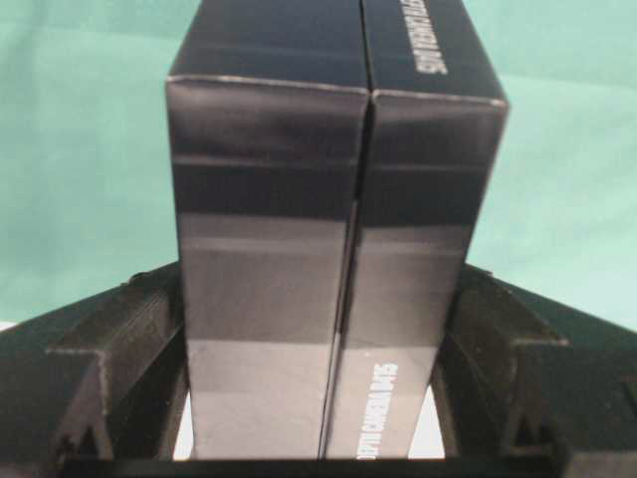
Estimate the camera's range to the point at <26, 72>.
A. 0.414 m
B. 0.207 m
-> A. 0.414 m
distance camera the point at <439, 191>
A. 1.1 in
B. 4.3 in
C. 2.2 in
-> B. 4.3 in
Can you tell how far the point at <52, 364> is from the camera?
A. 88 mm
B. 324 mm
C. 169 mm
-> A. 88 mm
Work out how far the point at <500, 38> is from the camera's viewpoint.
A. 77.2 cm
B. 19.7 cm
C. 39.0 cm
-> C. 39.0 cm
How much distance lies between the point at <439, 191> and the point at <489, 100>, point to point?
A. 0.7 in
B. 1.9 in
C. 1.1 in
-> A. 0.7 in
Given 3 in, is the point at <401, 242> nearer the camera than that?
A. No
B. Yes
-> A. No
